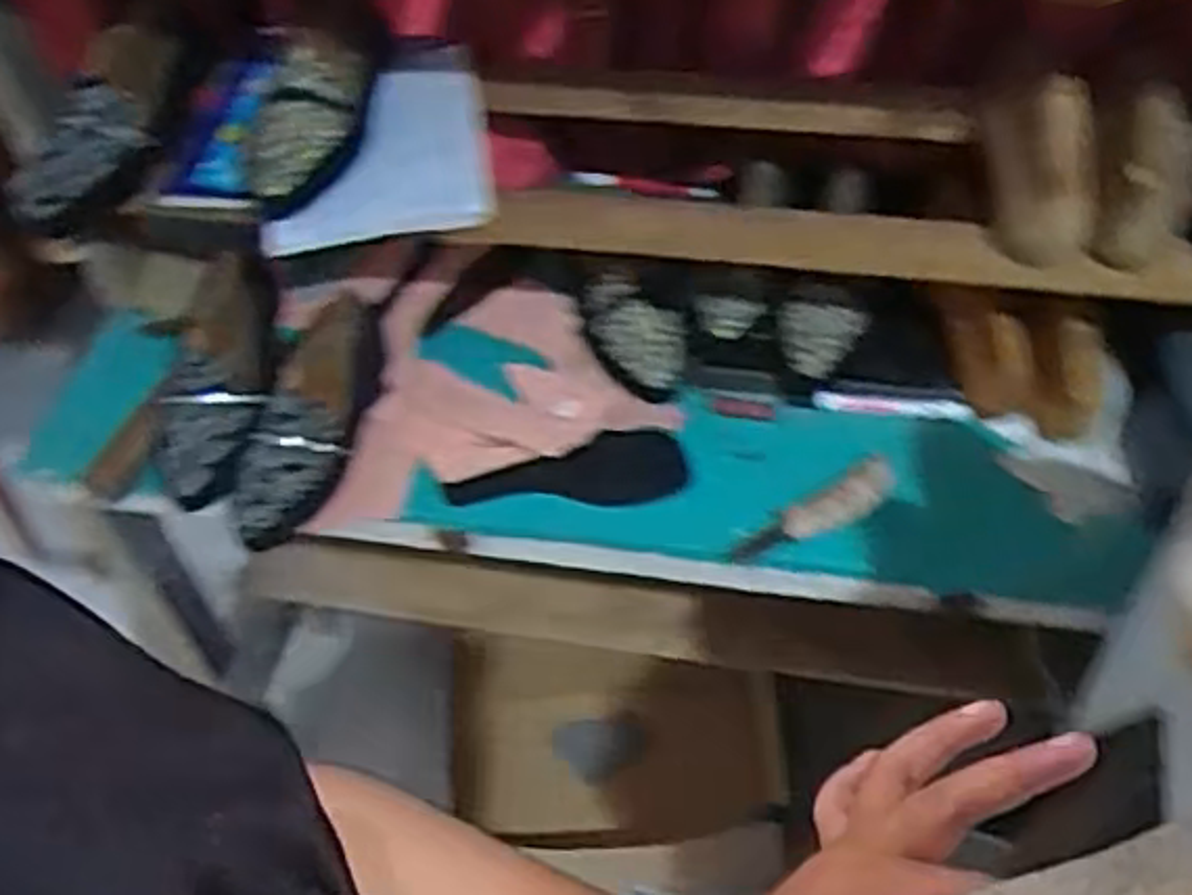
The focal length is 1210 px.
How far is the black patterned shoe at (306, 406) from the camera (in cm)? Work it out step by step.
Edges: (364, 300), (254, 550)
True size parallel to the image plane ≈ 22.0 cm
Size in pixels = √((364 - 254)² + (550 - 300)²) = 273 px
Distance from the camera = focal length · true size / size in pixels = 1210 · 22.0 / 273 = 97.5 cm
